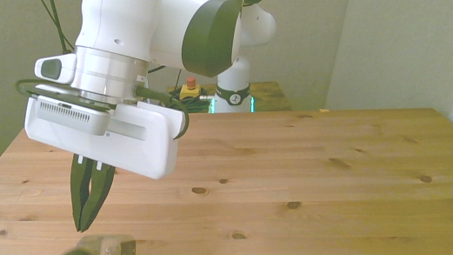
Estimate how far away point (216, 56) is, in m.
0.408
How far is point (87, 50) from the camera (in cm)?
35.2
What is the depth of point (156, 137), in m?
0.359
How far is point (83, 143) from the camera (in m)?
0.394
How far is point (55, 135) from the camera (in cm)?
40.7
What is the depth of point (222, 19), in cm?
39.6
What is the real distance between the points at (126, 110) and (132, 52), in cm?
6.3
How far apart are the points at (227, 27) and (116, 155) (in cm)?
19.9
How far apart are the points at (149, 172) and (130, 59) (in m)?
0.123
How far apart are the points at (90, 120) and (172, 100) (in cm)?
10.1
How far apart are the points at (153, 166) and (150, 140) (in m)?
0.028
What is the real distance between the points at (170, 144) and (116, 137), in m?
0.062
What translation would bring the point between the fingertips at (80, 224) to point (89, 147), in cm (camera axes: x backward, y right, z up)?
3.5, 2.1, 9.9
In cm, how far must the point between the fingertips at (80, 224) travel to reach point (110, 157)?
11.0
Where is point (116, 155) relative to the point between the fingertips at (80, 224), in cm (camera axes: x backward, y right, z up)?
4.8, 5.5, 9.0
